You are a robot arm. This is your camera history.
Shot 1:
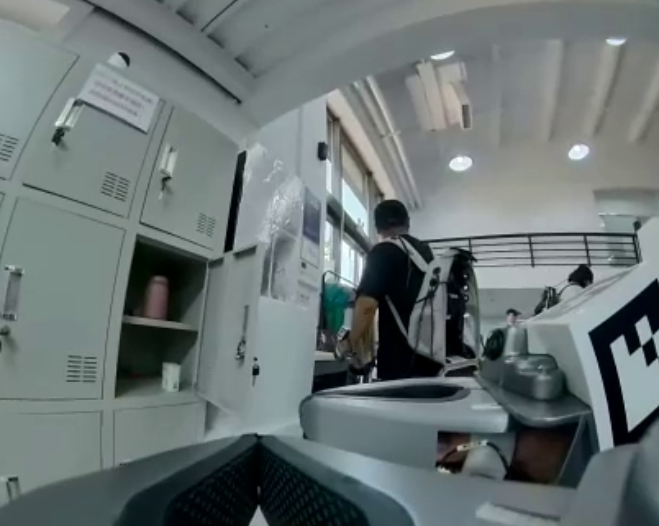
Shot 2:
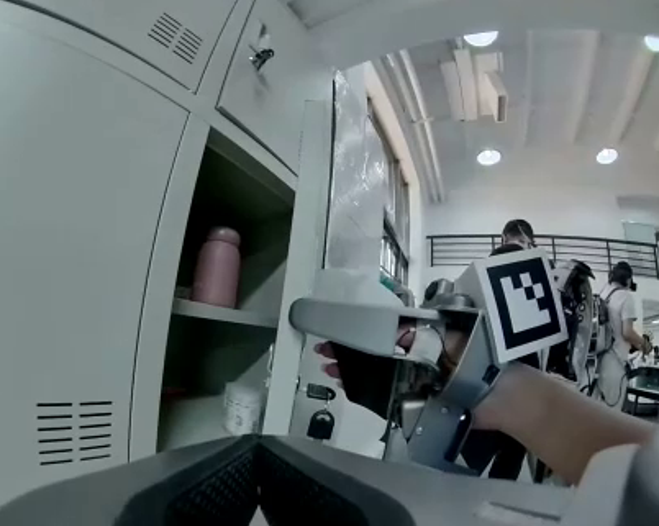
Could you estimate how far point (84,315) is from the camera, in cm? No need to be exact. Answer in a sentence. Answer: From the viewpoint of this photo, point (84,315) is 13 cm away.
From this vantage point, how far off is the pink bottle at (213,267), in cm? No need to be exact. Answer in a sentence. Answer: The distance from the camera to the pink bottle at (213,267) is 36 cm.
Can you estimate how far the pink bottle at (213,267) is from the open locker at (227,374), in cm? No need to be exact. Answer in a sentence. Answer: Measured in 3D, the distance from the open locker at (227,374) to the pink bottle at (213,267) is 31 cm.
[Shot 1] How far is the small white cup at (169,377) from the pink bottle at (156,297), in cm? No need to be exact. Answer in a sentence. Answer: The small white cup at (169,377) and the pink bottle at (156,297) are 25 cm apart.
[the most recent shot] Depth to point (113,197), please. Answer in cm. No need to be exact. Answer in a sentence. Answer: The depth of point (113,197) is 17 cm.
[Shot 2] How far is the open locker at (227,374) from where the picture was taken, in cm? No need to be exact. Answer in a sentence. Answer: The scene depth at the open locker at (227,374) is 52 cm.
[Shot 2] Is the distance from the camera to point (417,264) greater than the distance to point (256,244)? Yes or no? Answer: yes
